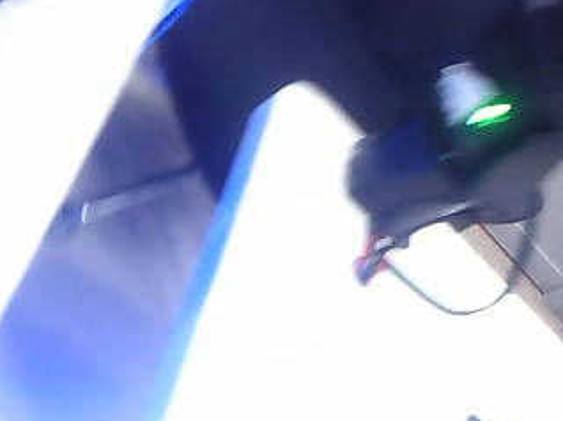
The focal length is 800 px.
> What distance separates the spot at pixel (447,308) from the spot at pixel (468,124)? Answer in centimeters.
Approximately 16.5cm.
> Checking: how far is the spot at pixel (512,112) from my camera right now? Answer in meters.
Approximately 0.378m.
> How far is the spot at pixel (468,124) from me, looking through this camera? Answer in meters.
It's 0.394m away.
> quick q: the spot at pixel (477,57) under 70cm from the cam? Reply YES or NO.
YES
